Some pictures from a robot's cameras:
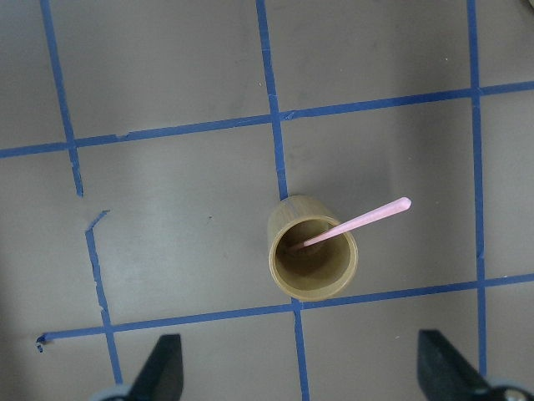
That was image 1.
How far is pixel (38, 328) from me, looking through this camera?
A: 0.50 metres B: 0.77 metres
A
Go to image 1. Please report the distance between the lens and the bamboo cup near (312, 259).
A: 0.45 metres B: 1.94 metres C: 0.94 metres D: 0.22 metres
A
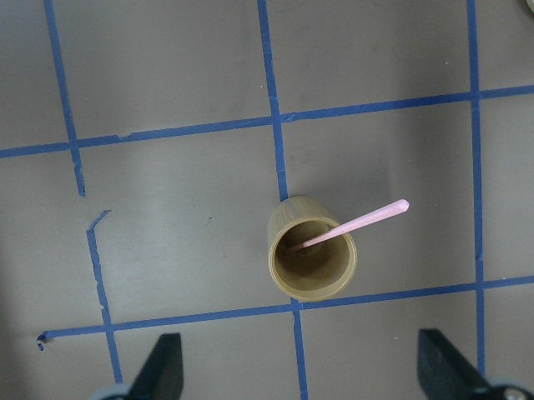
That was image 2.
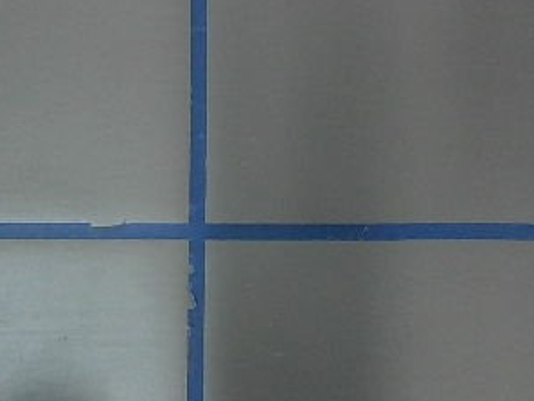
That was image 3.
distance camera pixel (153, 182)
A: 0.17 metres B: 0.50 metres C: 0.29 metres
B
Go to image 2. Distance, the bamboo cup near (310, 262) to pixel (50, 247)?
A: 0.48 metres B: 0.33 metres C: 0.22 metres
B
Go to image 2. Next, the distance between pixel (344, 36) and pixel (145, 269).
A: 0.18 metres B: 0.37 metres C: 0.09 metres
B
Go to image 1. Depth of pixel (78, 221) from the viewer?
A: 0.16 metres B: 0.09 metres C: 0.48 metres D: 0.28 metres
C
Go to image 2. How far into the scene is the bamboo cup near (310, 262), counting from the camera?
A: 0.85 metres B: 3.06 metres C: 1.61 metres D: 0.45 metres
D
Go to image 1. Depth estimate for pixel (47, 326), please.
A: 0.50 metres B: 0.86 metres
A
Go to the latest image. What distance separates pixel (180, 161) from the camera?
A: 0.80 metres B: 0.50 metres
B
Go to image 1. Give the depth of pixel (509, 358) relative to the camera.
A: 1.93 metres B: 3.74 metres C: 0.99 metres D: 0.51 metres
D
